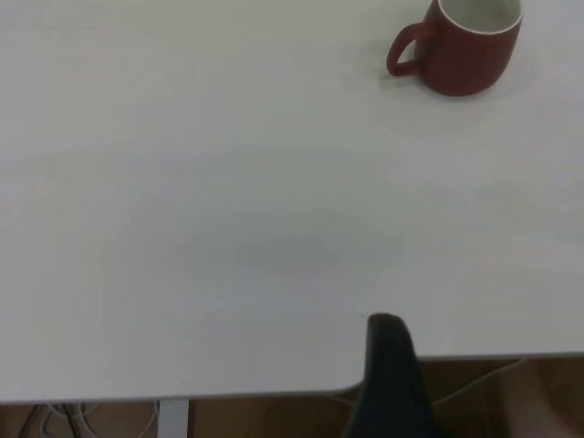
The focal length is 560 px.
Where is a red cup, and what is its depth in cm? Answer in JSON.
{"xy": [465, 46], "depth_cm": 50.1}
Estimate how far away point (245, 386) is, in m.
0.450
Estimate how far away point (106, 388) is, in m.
0.449
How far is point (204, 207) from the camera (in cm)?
51.7
